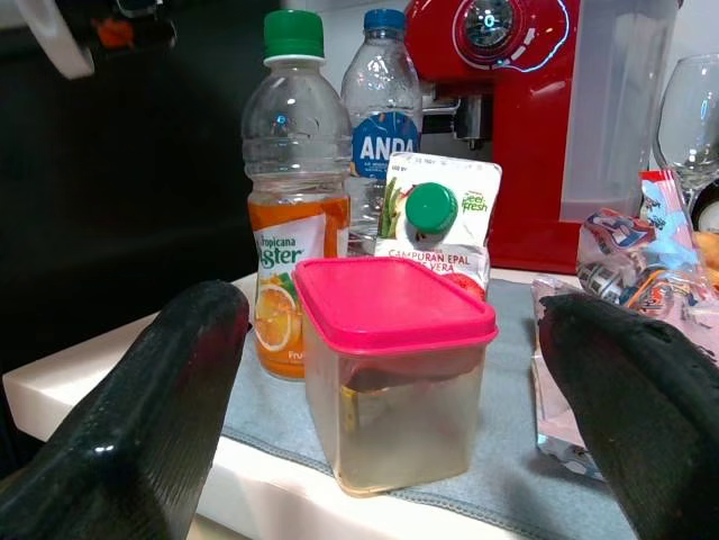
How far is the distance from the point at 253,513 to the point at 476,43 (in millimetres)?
423

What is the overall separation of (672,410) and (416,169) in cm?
23.7

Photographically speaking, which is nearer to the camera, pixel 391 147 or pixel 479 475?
pixel 479 475

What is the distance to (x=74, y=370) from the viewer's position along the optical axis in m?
0.28

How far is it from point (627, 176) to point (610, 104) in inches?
2.67

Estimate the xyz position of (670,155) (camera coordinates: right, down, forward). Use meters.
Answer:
(0.321, -0.113, 0.470)

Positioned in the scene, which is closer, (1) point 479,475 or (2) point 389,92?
(1) point 479,475

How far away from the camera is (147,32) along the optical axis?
0.18m

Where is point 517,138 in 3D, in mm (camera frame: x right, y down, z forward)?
(150, -120, 433)

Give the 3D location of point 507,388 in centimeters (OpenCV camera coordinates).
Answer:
(7.7, 6.4, 23.7)

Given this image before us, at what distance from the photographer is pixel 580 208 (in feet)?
1.40

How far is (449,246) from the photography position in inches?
10.69

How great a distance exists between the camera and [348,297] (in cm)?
19.0

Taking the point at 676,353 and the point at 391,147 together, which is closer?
the point at 676,353

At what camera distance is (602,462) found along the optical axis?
8.2 centimetres

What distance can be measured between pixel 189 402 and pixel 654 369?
70 millimetres

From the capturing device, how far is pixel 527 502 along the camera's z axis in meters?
0.17

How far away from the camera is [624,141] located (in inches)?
16.29

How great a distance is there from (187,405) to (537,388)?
0.18 metres

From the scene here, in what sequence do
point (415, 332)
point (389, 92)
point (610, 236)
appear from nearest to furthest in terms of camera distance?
point (415, 332) < point (610, 236) < point (389, 92)

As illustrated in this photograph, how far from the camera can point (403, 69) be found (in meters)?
0.34

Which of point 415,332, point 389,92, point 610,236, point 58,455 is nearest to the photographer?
point 58,455
